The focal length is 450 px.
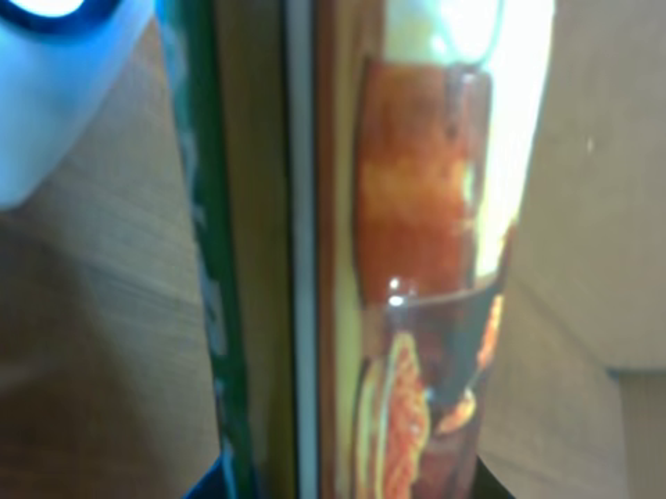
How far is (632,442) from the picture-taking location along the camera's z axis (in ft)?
1.908

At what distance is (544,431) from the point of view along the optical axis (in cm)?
40.5

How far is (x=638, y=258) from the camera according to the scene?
41.4cm

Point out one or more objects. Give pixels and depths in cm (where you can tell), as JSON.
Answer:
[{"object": "scanner", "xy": [21, 83]}, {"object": "packet", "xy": [380, 250], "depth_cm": 6.0}]

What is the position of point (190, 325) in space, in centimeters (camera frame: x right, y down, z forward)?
(-5.7, 3.0, 18.2)

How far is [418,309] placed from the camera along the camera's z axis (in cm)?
6.3

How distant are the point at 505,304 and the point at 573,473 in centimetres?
20.1

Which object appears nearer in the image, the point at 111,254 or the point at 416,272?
the point at 416,272

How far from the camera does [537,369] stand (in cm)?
41.7

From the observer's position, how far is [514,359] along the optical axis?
1.269 ft

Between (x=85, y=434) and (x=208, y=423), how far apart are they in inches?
1.76

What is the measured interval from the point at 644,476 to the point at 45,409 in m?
0.695

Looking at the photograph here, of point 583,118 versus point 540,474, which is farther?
point 540,474

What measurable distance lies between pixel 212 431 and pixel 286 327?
0.138 meters

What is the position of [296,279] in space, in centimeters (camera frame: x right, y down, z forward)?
(-0.5, 0.4, 6.2)

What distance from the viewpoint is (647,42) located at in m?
0.236

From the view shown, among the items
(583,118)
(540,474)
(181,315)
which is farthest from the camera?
(540,474)

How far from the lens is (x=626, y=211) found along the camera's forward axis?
1.187ft
